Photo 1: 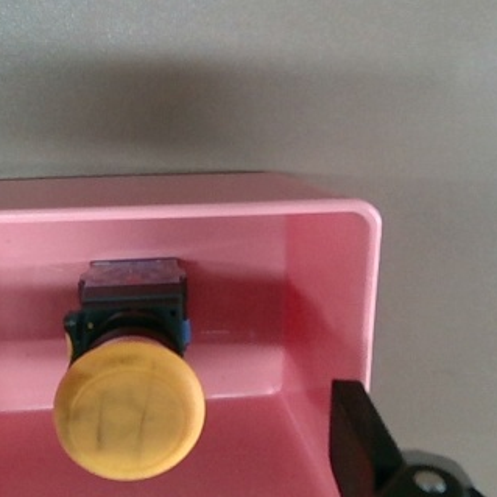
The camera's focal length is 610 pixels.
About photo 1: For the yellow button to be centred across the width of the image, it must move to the right.
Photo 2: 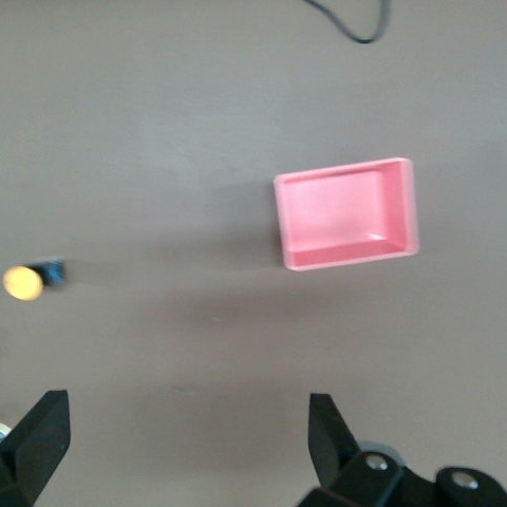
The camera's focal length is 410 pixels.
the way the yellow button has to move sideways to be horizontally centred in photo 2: right.
